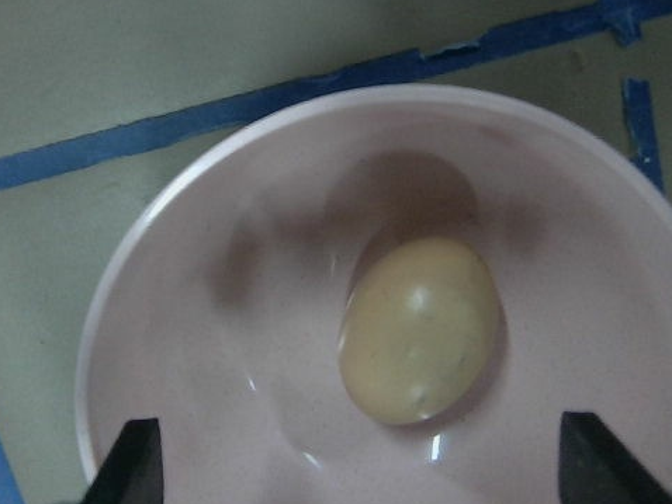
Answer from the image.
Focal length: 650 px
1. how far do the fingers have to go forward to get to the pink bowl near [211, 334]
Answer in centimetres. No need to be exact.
approx. 4 cm
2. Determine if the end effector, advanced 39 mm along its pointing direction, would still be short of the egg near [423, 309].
no
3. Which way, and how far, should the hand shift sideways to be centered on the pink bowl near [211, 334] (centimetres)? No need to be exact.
left by 4 cm
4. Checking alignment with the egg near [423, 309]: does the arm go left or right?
right
